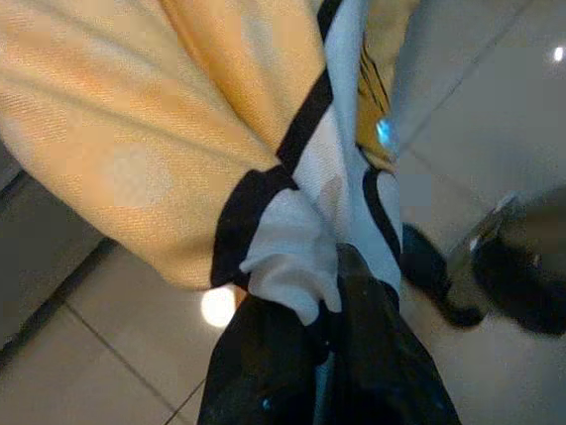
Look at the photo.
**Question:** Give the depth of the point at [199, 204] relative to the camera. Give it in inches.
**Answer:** about 2.8 inches

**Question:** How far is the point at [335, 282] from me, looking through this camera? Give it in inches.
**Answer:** about 2.7 inches

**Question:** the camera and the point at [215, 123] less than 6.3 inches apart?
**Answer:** yes

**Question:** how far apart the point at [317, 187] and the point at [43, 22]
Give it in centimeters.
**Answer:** about 6.6 centimeters

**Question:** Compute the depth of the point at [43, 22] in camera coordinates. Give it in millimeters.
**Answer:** about 83 millimeters

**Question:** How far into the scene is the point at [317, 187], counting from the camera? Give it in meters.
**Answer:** about 0.089 meters

